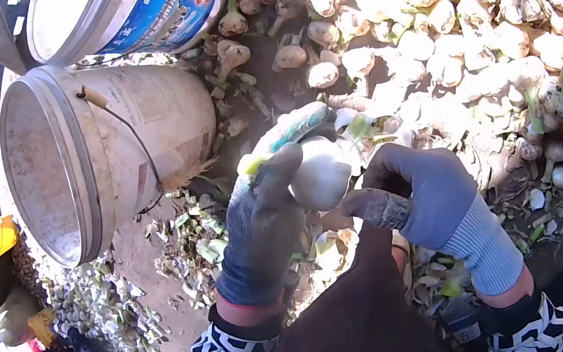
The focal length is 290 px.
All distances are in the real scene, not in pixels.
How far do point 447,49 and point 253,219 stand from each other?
38.9 cm

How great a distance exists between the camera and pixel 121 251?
2.847 feet

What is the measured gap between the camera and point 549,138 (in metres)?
0.334

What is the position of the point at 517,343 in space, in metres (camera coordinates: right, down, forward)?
(0.213, 0.145, 0.166)

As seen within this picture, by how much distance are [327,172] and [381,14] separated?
30.1 centimetres

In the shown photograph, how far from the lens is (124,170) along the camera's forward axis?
1.200 ft

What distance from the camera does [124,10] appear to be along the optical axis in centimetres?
32.1

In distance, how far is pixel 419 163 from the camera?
202mm

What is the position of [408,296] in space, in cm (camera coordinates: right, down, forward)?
(24.7, 23.0, 49.5)

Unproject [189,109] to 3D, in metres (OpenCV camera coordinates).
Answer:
(-0.166, -0.123, 0.503)

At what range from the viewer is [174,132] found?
466mm

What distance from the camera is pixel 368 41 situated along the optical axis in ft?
1.495

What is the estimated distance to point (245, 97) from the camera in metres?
0.553

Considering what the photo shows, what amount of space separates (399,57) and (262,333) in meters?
0.456

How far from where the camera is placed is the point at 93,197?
30.6 cm

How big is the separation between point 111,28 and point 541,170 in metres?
0.740

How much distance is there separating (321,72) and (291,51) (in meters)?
0.062
